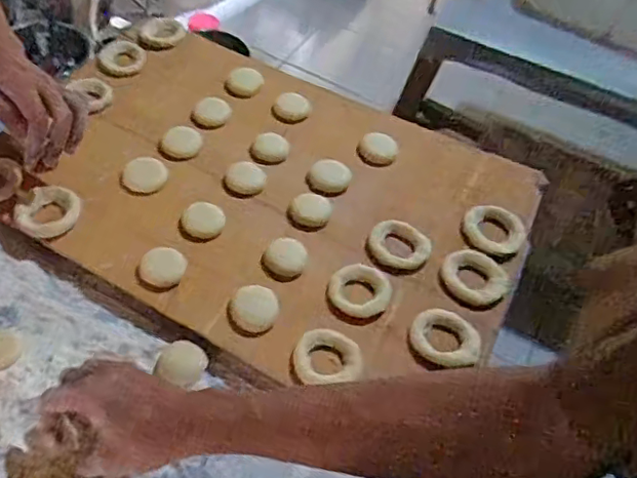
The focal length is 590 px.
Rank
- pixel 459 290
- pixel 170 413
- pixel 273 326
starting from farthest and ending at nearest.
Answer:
pixel 459 290 > pixel 273 326 > pixel 170 413

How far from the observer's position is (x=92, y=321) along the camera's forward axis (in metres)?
0.556

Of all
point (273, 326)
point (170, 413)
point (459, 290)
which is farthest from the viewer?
point (459, 290)

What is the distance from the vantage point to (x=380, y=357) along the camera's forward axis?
0.585m

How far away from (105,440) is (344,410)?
0.581 ft

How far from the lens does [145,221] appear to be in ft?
1.993

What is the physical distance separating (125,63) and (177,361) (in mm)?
441

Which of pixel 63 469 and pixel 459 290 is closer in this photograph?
pixel 63 469

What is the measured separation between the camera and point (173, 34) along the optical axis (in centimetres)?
82.0

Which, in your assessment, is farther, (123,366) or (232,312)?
(232,312)

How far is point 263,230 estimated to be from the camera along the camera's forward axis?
0.650 metres

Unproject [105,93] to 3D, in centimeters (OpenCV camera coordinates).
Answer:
(-27.7, -19.0, 72.6)

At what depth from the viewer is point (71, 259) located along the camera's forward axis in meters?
0.576

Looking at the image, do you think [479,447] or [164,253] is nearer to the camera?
[479,447]

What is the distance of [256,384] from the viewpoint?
56.1 cm

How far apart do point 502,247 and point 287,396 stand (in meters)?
0.360

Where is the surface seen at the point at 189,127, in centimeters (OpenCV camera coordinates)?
(-16.1, -13.9, 71.6)

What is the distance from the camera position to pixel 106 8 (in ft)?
6.750

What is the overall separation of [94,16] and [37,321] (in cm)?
185.7

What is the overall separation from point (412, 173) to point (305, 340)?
0.965ft

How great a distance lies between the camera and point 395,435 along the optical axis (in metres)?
0.439

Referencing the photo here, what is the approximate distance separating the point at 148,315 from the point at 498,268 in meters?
0.377

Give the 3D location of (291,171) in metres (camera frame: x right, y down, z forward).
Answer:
(-0.034, -0.080, 0.708)
